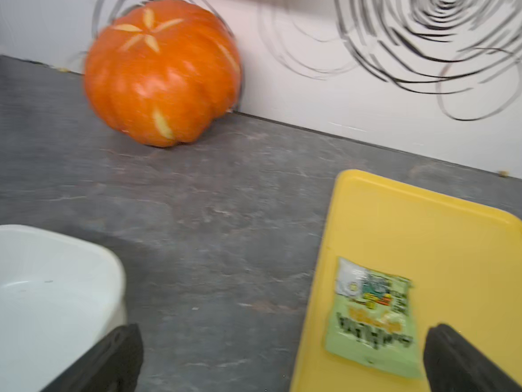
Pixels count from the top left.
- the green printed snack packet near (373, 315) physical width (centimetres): 8
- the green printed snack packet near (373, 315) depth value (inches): 12
